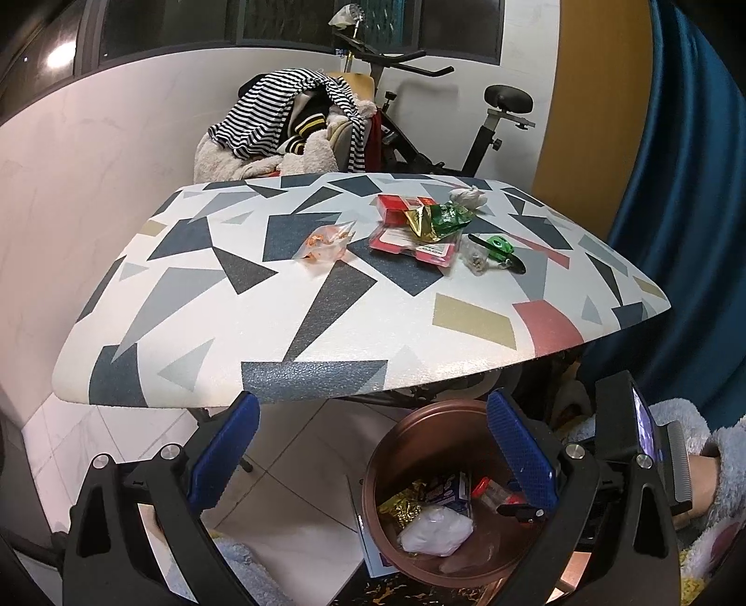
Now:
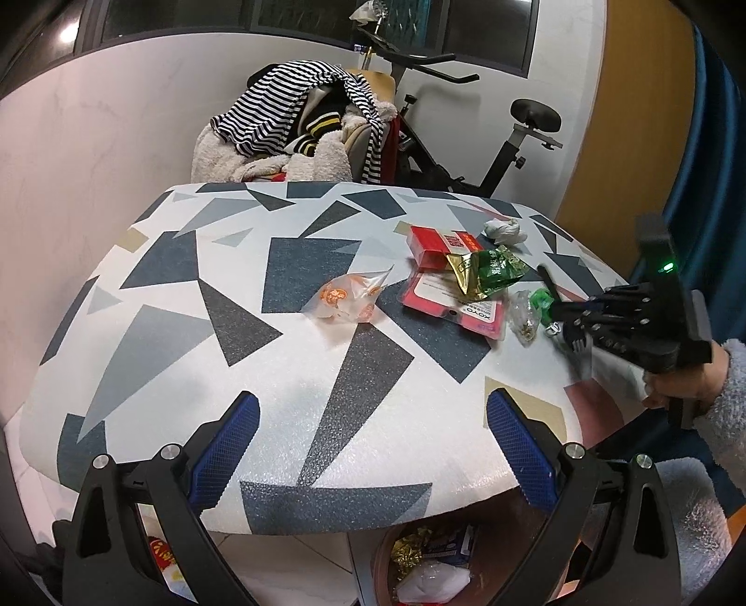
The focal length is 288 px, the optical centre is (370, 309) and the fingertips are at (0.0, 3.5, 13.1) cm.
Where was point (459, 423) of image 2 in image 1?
[412, 322]
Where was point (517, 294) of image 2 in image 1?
[468, 237]
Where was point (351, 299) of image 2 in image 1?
[327, 242]
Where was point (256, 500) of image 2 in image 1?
[251, 372]
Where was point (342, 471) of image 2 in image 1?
[317, 351]
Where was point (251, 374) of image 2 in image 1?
[254, 298]
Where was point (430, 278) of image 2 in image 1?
[393, 230]
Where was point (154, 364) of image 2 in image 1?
[178, 302]
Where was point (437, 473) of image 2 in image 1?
[392, 354]
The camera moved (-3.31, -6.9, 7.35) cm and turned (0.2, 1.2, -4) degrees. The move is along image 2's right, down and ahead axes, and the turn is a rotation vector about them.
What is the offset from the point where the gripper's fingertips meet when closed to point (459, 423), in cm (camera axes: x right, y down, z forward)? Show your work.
In image 1: (412, 322)
Lens distortion: too large to triangulate
Depth by eye: about 19.3 cm
Right of the camera: about 6.5 cm
Down from the camera: about 8.4 cm
Offset = (right, down, depth) - fingertips = (6.5, 8.4, 19.3) - (0.0, 3.5, 13.1) = (6.5, 4.9, 6.2) cm
Would closing now pinch that exact spot? no
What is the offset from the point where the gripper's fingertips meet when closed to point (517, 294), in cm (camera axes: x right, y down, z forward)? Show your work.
In image 1: (468, 237)
Lens distortion: too large to triangulate
Depth by eye: about 30.7 cm
Right of the camera: about 17.3 cm
Down from the camera: about -1.8 cm
Offset = (right, down, depth) - fingertips = (17.3, -1.8, 30.7) - (0.0, 3.5, 13.1) = (17.3, -5.3, 17.6) cm
Would closing now pinch that exact spot? no
